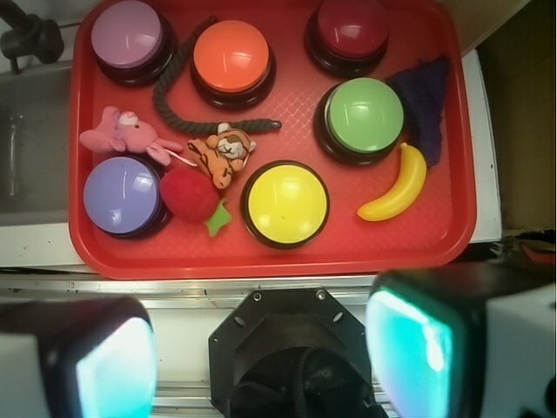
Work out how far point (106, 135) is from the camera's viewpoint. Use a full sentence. The camera sees point (106, 135) at a depth of 25.8 cm.
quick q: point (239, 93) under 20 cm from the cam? no
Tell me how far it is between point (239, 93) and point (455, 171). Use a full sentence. The distance of point (239, 93) from point (455, 171) is about 23.8 cm.
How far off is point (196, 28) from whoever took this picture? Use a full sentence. Relative to the camera, point (196, 28) sits at a depth of 28.7 cm.
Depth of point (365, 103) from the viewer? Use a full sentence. The estimated depth of point (365, 103) from the camera is 26.3 cm.
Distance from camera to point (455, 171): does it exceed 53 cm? no
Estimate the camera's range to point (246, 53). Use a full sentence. Looking through the camera, point (246, 53) is about 26.0 cm away.
